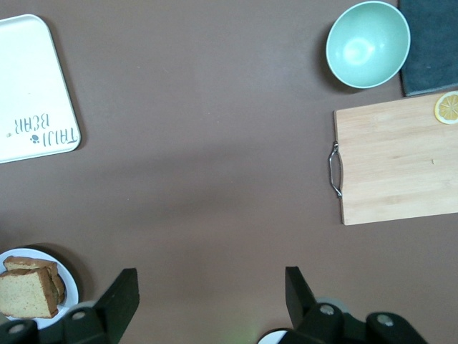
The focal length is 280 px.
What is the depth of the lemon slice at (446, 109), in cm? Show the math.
Physical span ≈ 5.4 cm
Endpoints: (446, 93), (446, 123)
Span in pixels = 123 − 93 = 30 px
Distance = focal length × physical span / span in pixels = 280 × 5.4 / 30 = 50.4 cm
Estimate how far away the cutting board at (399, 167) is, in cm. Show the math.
Physical span ≈ 23.3 cm
Endpoints: (392, 102), (405, 218)
Span in pixels = √((405 − 392)² + (218 − 102)²) = 117 px
Distance = focal length × physical span / span in pixels = 280 × 23.3 / 117 = 55.8 cm
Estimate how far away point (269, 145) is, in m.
0.557
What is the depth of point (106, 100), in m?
0.561
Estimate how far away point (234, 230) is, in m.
0.605
